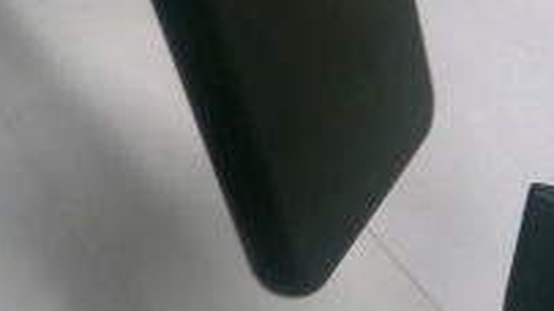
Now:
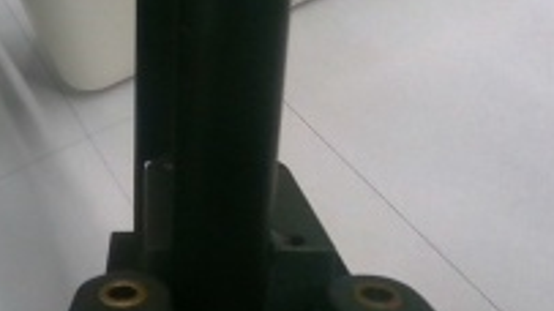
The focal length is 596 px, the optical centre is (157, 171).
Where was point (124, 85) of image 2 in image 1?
out of view
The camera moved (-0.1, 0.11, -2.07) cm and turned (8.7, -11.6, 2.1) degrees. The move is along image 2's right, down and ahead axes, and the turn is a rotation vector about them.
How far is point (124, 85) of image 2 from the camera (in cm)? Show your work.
Match in image 1: out of view, so can't triangulate
Depth by eye: about 32.3 cm
